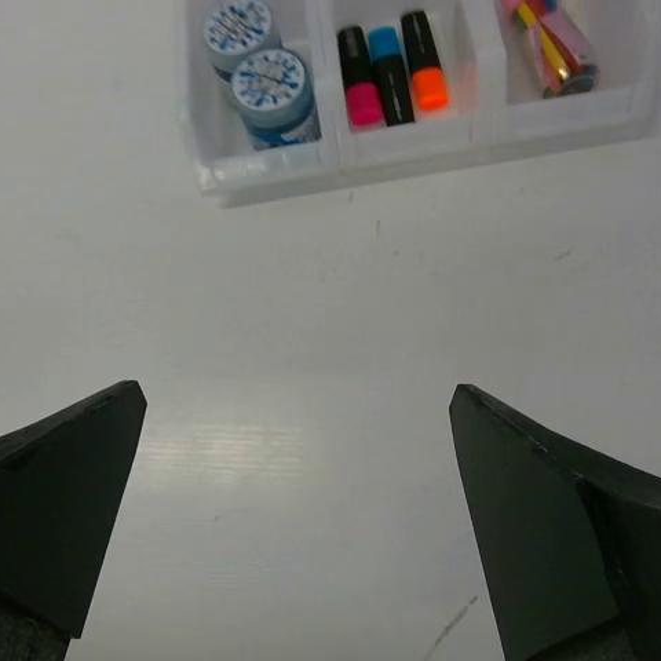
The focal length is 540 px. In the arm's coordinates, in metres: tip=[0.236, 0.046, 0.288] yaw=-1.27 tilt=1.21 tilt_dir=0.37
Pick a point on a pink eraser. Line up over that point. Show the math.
Pink eraser: pixel (555, 42)
Going straight down, the gripper lands at: (378, 468)
Offset right in the picture ≈ 0.156 m
Offset up in the picture ≈ 0.322 m
Picture right, in the arm's axes = (cos(yaw), sin(yaw)) = (cos(-1.27), sin(-1.27)) = (0.296, -0.955)
Picture up, in the arm's axes = (-sin(yaw), cos(yaw)) = (0.955, 0.296)
Move = offset right × picture right + offset up × picture up = 0.156 × (0.296, -0.955) + 0.322 × (0.955, 0.296) = (0.354, -0.054) m
Goal = tip + move = (0.236, 0.046) + (0.354, -0.054) = (0.590, -0.008) m
Length of the move = √(0.354² + (-0.054)²) = 0.358 m
Lined up before moving (within 0.02 m)? 0.358 ≥ 0.02, so no
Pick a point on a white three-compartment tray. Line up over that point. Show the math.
White three-compartment tray: pixel (413, 149)
Going straight down, the gripper lands at: (378, 468)
Offset right in the picture ≈ 0.041 m
Offset up in the picture ≈ 0.250 m
Picture right, in the arm's axes = (cos(yaw), sin(yaw)) = (cos(-1.27), sin(-1.27)) = (0.296, -0.955)
Picture up, in the arm's axes = (-sin(yaw), cos(yaw)) = (0.955, 0.296)
Move = offset right × picture right + offset up × picture up = 0.041 × (0.296, -0.955) + 0.250 × (0.955, 0.296) = (0.251, 0.035) m
Goal = tip + move = (0.236, 0.046) + (0.251, 0.035) = (0.487, 0.081) m
Length of the move = √(0.251² + 0.035²) = 0.253 m
Lined up before moving (within 0.02 m)? 0.253 ≥ 0.02, so no
